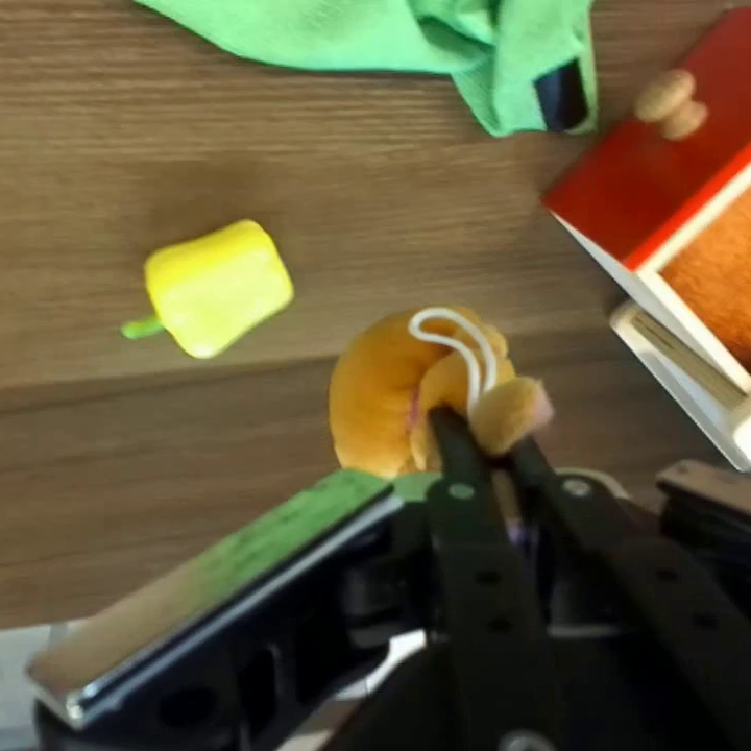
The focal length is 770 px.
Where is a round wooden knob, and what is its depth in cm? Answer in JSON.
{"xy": [667, 99], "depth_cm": 30.2}
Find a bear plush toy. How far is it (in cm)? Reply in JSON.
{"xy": [368, 390], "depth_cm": 18.9}
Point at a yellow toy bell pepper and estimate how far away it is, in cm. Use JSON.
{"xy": [218, 287], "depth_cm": 32.6}
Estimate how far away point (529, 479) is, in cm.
13.8
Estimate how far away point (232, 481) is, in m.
0.42
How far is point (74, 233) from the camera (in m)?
0.34
